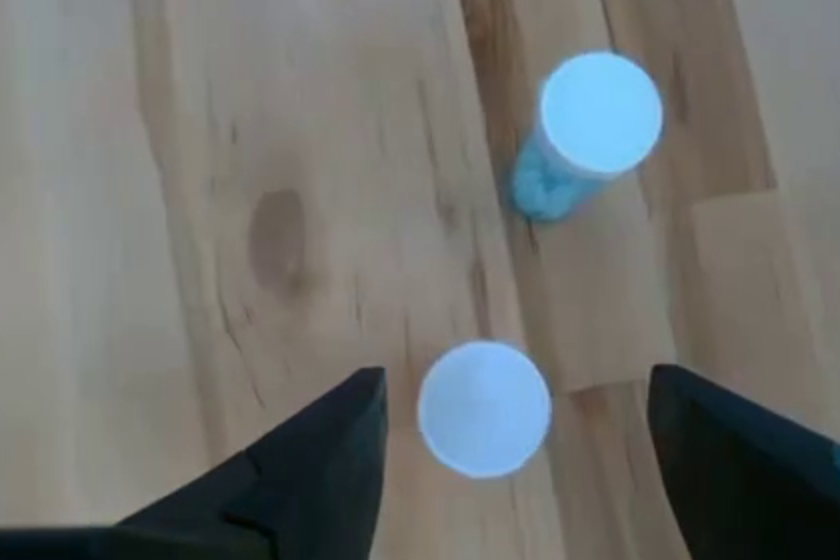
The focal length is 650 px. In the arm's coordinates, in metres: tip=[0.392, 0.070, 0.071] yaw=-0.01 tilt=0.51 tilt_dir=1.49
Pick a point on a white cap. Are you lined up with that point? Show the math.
White cap: pixel (483, 393)
Going straight down, the gripper lands at: (515, 389)
Gap right in the image ≈ -0.006 m
Gap up in the image ≈ -0.001 m
Image right, in the arm's axes = (cos(yaw), sin(yaw)) = (cos(-0.01), sin(-0.01)) = (1.000, -0.010)
Image up, in the arm's axes = (-sin(yaw), cos(yaw)) = (0.010, 1.000)
Move = gap right × image right + gap up × image up = -0.006 × (1.000, -0.010) + (-0.001) × (0.010, 1.000) = (-0.006, -0.001) m
Target = tip + move = (0.392, 0.070) + (-0.006, -0.001) = (0.386, 0.069) m
Length of the move = √((-0.006)² + (-0.001)²) = 0.006 m
Lined up (within 0.02 m)? 0.006 < 0.02, so yes
